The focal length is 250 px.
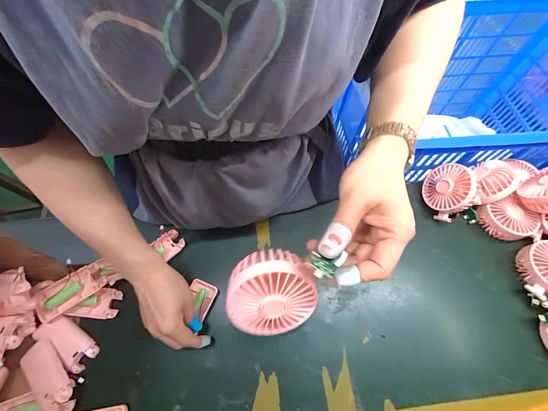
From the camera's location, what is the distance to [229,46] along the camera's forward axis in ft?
0.568

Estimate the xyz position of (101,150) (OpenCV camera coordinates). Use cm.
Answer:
(-14.8, -4.7, 21.5)

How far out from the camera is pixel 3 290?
0.331 meters

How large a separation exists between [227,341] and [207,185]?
255mm

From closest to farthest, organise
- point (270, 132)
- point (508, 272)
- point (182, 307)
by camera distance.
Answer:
point (270, 132), point (182, 307), point (508, 272)

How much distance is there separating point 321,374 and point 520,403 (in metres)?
0.277

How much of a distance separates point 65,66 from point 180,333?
0.313 metres

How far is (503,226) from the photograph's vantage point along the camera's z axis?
441 millimetres

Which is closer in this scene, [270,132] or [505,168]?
[270,132]

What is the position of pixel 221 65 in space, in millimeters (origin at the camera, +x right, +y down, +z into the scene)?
(-38, -101, 181)

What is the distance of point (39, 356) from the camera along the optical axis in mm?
348

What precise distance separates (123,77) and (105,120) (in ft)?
0.139

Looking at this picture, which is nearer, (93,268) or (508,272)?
(93,268)

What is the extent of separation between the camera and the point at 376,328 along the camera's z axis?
15.75 inches

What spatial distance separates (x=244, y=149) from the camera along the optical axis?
27.8 centimetres

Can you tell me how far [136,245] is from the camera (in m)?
0.327

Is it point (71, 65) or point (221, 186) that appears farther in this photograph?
point (221, 186)

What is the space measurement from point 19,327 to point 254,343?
1.081ft

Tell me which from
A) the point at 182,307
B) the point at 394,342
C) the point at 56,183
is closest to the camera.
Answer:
the point at 56,183

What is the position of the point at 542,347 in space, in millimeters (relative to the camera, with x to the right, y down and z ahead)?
(415, 220, 388)

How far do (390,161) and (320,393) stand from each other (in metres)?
0.346

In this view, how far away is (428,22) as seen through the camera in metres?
0.258

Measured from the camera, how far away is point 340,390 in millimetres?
366
